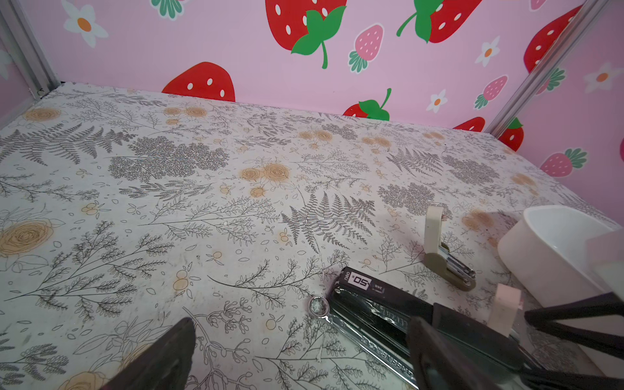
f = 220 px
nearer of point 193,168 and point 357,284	point 357,284
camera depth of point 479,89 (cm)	65
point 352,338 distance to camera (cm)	21
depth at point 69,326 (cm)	17
